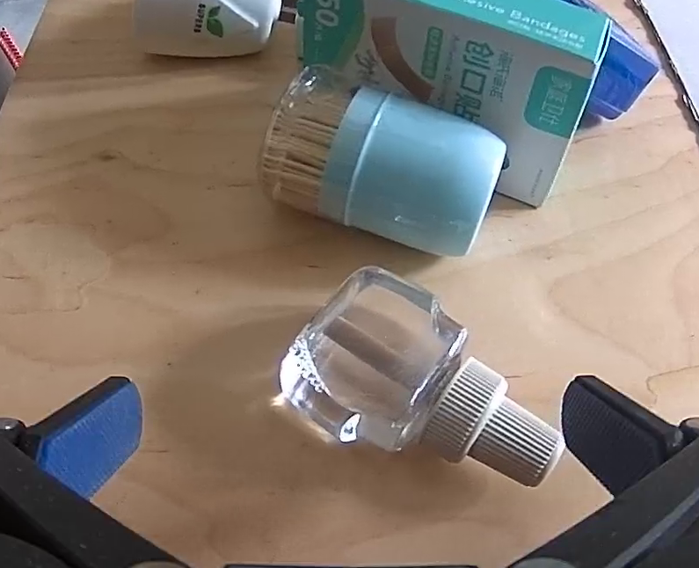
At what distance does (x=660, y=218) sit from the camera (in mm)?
233

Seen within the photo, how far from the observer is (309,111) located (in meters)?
0.192

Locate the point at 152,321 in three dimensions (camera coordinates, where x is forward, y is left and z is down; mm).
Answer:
(202, 62, 12)

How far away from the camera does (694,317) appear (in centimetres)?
21.0

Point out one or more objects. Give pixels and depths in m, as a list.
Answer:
- wooden table (147, 196): 0.229 m
- worktop (94, 249): 0.216 m

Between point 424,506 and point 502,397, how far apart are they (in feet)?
0.123

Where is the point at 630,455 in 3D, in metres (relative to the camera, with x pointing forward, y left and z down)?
(0.108, -0.050, 0.031)

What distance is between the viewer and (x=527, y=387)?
195mm

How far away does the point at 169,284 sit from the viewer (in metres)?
0.210

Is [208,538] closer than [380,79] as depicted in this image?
Yes

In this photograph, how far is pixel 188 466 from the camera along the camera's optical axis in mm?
178

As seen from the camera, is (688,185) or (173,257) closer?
(173,257)

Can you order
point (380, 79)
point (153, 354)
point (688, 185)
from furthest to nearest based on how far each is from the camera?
point (688, 185)
point (380, 79)
point (153, 354)

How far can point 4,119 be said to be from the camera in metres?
0.250

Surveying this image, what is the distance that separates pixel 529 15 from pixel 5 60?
0.585 m

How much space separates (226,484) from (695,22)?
13.06 inches

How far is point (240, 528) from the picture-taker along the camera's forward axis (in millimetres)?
169

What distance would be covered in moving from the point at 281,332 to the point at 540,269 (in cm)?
9.0
